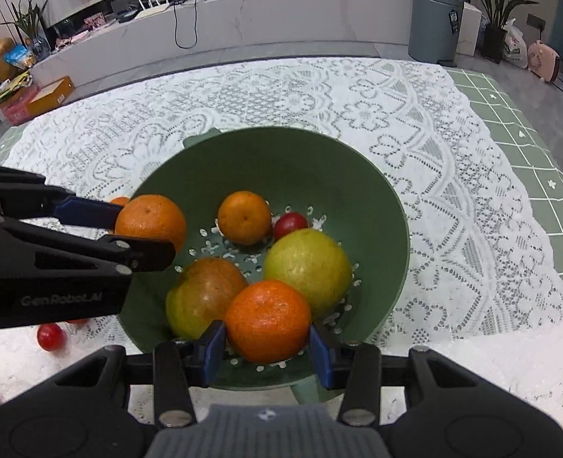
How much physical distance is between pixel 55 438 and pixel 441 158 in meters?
0.382

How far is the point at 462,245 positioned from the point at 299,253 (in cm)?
16.9

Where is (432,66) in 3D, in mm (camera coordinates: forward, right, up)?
(452, 269, 291)

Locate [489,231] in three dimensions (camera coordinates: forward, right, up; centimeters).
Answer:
(26.2, 20.7, 0.2)

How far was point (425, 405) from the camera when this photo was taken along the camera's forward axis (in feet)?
0.175

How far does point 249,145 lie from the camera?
9.87 inches

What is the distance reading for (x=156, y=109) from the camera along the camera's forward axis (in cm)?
43.9

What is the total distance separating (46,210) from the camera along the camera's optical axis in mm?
142

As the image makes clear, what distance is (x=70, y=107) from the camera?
20.67 inches

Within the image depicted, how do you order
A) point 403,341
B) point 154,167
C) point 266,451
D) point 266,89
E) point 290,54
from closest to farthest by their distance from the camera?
point 266,451, point 403,341, point 154,167, point 266,89, point 290,54

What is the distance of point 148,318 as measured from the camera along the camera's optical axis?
19.0 centimetres

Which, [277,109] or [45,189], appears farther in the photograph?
[277,109]

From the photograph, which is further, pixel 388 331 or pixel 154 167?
pixel 154 167

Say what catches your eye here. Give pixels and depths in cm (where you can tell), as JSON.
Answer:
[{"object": "orange", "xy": [150, 222], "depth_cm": 17.5}, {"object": "red cherry tomato", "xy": [290, 223]}, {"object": "green colander bowl", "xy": [381, 216], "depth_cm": 20.8}, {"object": "yellow-green fruit", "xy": [308, 268], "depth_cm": 19.1}, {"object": "reddish-yellow fruit", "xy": [206, 295], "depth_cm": 19.2}]

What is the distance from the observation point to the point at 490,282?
232 millimetres

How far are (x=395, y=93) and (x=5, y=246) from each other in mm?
465

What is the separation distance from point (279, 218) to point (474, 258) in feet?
0.601

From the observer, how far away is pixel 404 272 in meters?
0.160
